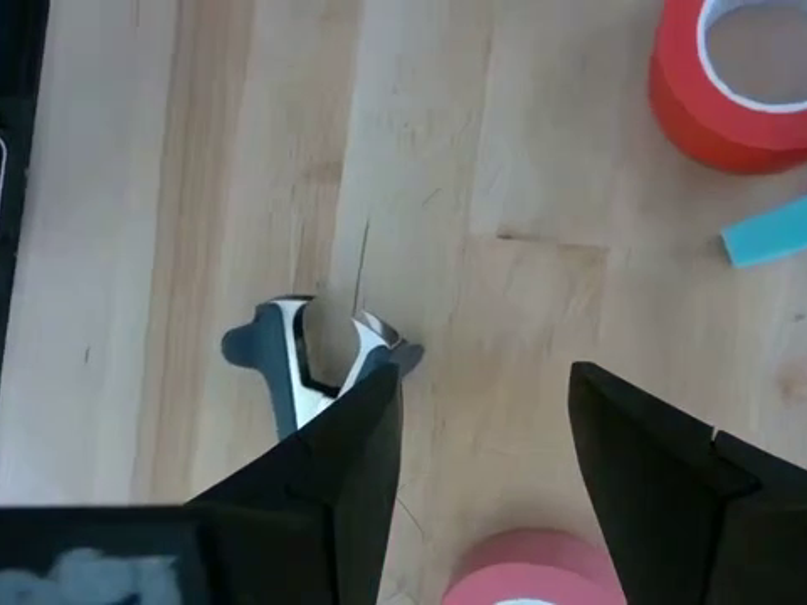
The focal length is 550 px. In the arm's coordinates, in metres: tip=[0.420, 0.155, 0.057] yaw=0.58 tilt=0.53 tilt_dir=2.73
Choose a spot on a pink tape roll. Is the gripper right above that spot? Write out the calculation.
Pink tape roll: at (533, 565)
Spot straight below the gripper: (542, 376)
Gap right in the image ≈ 0.001 m
Gap up in the image ≈ -0.048 m
Image right, in the arm's axes = (cos(yaw), sin(yaw)) = (cos(0.58), sin(0.58)) = (0.836, 0.548)
Image up, in the arm's axes = (-sin(yaw), cos(yaw)) = (-0.548, 0.836)
Move = gap right × image right + gap up × image up = 0.001 × (0.836, 0.548) + (-0.048) × (-0.548, 0.836) = (0.027, -0.040) m
Target = tip + move = (0.420, 0.155) + (0.027, -0.040) = (0.447, 0.115) m
Distance to move = √(0.027² + (-0.040)²) = 0.048 m
Lined up (within 0.02 m)? 0.048 ≥ 0.02, so no
